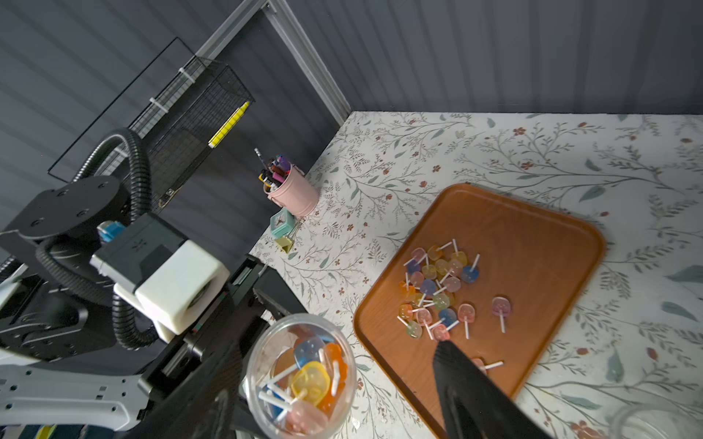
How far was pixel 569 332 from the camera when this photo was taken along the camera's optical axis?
0.891ft

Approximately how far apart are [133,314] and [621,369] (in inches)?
16.42

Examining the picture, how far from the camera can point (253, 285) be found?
183 mm

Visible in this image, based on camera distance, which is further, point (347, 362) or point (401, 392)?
point (401, 392)

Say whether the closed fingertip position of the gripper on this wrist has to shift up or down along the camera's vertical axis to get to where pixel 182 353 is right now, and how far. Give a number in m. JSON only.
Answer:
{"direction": "down", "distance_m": 0.031}

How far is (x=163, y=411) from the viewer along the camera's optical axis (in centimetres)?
6.3

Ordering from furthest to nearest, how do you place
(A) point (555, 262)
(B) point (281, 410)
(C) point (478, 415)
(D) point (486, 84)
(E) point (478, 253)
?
(D) point (486, 84)
(E) point (478, 253)
(A) point (555, 262)
(B) point (281, 410)
(C) point (478, 415)

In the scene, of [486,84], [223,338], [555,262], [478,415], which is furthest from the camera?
[486,84]

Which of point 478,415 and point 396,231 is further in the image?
point 396,231

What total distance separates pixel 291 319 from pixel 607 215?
400mm

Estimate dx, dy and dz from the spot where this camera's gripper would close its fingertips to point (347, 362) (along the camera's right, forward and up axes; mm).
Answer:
(3, 23, -15)

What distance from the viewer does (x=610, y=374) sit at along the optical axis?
0.793 feet

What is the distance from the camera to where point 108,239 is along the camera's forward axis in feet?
0.416

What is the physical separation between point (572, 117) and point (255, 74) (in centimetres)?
68.5

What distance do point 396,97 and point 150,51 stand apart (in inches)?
22.13

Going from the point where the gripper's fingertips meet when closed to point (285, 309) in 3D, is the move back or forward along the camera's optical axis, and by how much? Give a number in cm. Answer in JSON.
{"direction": "forward", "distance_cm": 7.9}

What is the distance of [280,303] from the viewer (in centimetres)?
17.6

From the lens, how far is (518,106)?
45.0 cm

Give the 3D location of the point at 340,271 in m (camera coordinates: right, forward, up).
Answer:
(0.000, 0.501, -0.106)

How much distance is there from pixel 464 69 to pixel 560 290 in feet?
1.249

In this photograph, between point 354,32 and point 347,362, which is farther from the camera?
point 354,32

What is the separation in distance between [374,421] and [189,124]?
66.2 centimetres

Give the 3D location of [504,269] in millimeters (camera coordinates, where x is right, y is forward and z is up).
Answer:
(224, 335, -68)

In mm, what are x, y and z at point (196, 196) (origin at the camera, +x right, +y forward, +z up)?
(-385, 659, 47)

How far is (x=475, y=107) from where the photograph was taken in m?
0.512

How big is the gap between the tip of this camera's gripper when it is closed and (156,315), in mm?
81

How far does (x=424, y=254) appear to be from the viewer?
40.6 centimetres
